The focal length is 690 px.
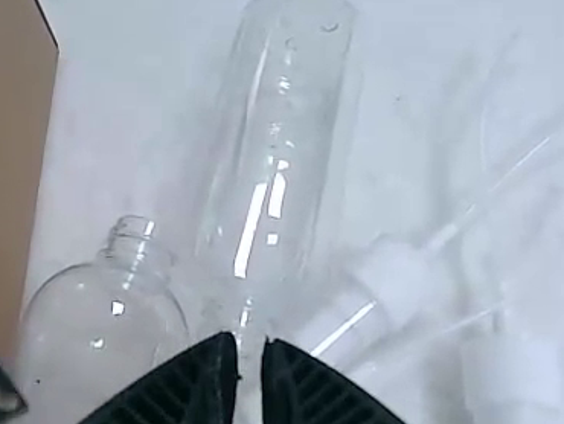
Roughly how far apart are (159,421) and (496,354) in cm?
11.3

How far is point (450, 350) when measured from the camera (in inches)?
7.49

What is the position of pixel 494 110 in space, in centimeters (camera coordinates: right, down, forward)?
(7.2, -3.4, 23.6)

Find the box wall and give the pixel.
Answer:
(2, 93)

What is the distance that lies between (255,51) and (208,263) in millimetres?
86

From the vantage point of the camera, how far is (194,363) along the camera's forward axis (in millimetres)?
127

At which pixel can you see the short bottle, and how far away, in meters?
(99, 313), 0.195 meters

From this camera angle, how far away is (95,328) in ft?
0.631

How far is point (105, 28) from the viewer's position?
26.4cm

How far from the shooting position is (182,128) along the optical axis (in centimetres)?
23.6

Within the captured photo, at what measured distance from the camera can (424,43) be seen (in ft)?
0.835

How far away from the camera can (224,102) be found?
0.790 ft

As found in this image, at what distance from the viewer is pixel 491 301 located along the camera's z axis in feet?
0.650

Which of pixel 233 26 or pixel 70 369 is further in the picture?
pixel 233 26

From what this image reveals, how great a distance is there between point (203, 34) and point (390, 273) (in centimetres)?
12.2

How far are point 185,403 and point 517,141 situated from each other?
0.517ft

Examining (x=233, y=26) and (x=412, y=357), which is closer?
(x=412, y=357)

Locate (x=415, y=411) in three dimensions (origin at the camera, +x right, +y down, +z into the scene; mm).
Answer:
(36, 53, 181)
